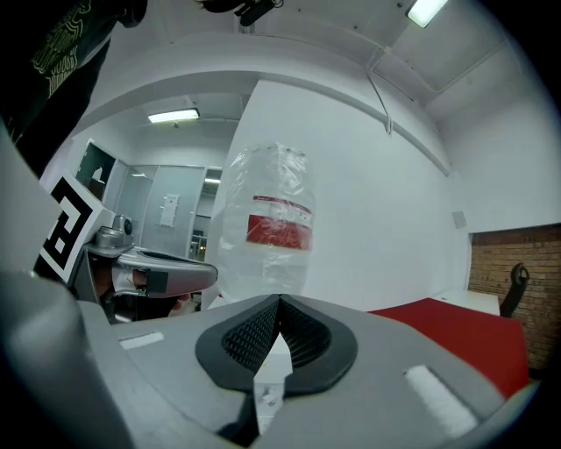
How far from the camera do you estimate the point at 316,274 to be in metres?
0.548

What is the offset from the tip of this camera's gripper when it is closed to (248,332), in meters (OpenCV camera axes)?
(-0.012, 0.010, -0.042)

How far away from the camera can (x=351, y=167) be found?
2.029 feet

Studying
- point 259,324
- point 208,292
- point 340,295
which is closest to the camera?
point 259,324

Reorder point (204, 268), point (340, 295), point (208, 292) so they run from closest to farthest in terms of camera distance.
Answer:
point (204, 268) < point (208, 292) < point (340, 295)

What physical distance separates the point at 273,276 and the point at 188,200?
8.884 feet

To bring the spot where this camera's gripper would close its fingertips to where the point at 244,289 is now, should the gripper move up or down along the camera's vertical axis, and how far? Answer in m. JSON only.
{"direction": "down", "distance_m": 0.077}

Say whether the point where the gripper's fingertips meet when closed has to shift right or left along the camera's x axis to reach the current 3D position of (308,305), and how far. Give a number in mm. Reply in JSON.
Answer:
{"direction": "right", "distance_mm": 26}

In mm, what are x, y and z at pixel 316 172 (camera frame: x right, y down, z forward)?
(169, -250, 586)

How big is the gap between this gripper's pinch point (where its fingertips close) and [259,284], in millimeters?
155

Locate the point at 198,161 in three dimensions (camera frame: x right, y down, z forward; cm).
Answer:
(-158.6, -122.9, 217.4)

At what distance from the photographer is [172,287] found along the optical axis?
8.5cm

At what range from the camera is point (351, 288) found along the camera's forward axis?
0.563m

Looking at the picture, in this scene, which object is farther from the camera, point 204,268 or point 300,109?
point 300,109

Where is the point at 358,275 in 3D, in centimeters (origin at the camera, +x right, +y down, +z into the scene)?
(38.2, 24.7, 57.4)

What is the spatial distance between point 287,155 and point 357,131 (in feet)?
2.397

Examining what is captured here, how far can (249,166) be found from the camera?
0.279 meters

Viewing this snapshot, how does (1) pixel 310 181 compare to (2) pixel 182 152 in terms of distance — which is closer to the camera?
(1) pixel 310 181

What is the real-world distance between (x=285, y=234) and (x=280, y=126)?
2.014ft

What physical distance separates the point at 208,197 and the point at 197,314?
9.188ft

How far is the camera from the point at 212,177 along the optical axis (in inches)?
94.09

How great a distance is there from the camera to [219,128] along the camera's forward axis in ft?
7.393

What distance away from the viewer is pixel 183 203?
221.4 cm

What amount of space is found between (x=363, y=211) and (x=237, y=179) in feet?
1.983

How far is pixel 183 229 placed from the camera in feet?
7.200

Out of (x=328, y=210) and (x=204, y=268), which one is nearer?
(x=204, y=268)

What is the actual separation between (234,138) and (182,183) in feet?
7.981
